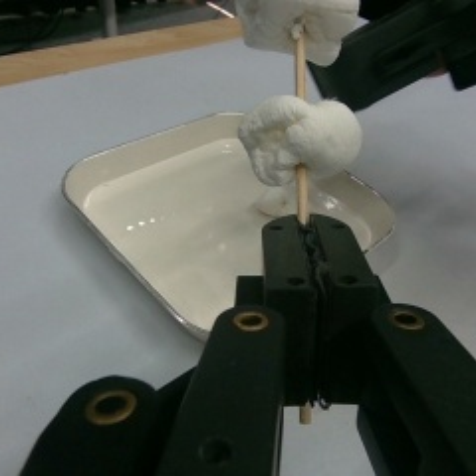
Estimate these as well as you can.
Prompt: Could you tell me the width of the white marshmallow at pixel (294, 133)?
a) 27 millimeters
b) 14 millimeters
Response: b

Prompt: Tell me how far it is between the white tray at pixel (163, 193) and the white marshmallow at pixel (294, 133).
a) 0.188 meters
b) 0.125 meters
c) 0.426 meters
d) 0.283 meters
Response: a

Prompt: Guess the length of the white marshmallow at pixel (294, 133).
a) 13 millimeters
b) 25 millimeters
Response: b

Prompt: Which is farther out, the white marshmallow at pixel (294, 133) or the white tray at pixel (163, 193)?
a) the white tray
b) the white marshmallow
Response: a

